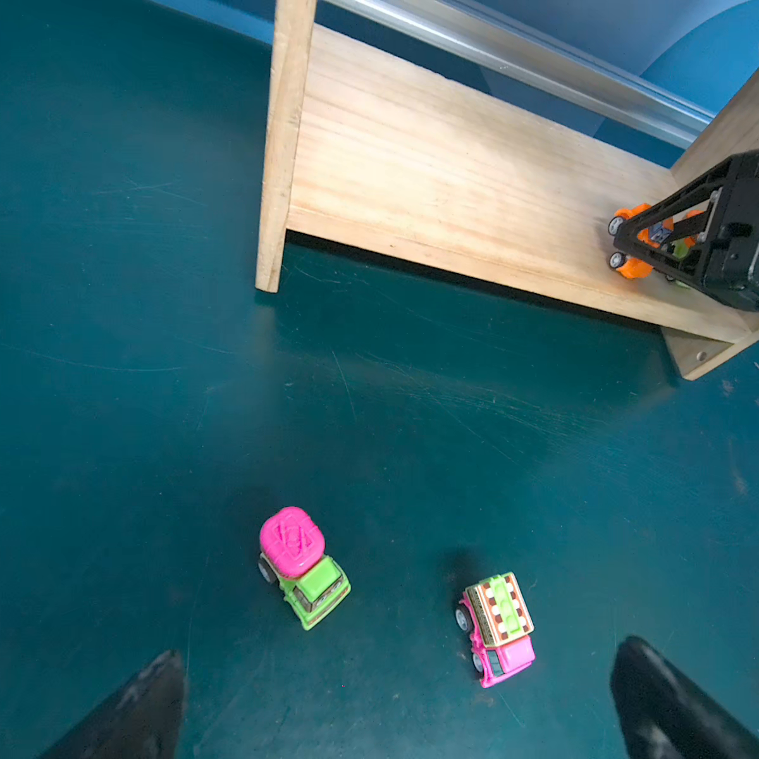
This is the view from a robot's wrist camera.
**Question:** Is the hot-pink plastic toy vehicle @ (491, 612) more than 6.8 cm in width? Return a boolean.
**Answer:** false

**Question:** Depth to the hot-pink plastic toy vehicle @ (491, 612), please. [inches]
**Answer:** The camera is 9 in from the hot-pink plastic toy vehicle @ (491, 612).

